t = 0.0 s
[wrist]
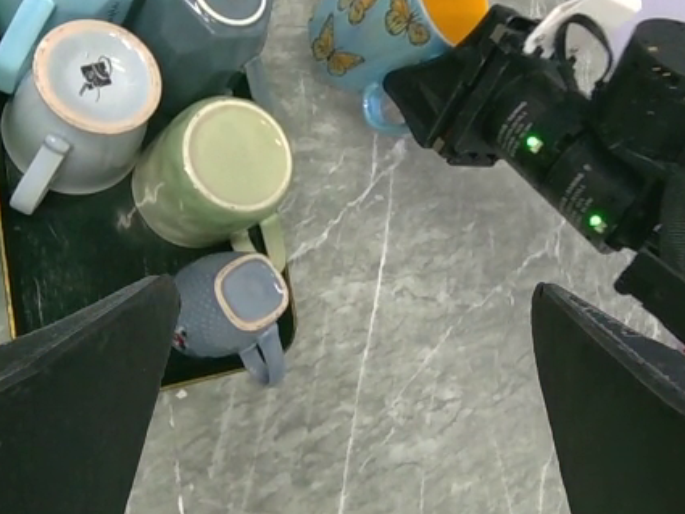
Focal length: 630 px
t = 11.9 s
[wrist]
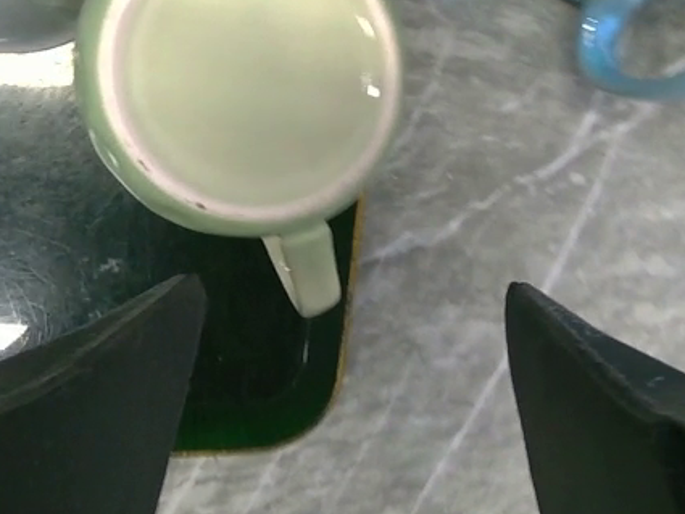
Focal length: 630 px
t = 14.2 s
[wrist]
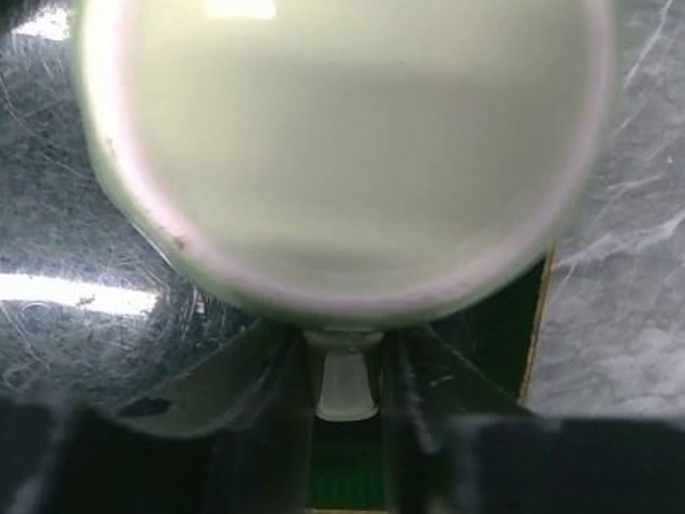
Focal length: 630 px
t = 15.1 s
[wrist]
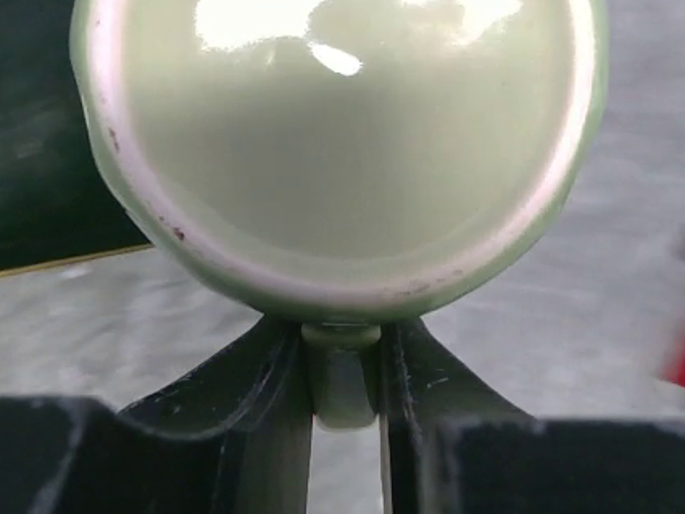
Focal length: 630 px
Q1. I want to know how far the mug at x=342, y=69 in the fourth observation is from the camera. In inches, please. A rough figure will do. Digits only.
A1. 4

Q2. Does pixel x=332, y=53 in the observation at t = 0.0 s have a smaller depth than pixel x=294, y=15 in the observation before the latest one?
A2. No.

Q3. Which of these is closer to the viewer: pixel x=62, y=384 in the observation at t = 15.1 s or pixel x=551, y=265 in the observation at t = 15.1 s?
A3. pixel x=62, y=384 in the observation at t = 15.1 s

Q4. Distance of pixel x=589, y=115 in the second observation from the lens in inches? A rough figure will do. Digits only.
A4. 11

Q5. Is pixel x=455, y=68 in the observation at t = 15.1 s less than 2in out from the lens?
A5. No.

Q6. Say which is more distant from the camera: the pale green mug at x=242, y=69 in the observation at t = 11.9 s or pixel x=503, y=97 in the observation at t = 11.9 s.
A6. pixel x=503, y=97 in the observation at t = 11.9 s

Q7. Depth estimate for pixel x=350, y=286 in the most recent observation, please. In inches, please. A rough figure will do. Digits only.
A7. 4

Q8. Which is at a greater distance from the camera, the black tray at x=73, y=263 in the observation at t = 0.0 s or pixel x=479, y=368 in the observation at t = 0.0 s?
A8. pixel x=479, y=368 in the observation at t = 0.0 s

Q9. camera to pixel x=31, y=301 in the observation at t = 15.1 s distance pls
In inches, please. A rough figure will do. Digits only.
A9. 12

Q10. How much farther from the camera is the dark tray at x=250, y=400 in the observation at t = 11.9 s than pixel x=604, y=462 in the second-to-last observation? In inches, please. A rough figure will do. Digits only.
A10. 9

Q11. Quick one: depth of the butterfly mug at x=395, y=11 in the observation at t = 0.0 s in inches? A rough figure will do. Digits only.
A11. 16

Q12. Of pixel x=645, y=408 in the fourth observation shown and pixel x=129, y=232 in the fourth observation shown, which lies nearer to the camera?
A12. pixel x=129, y=232 in the fourth observation shown

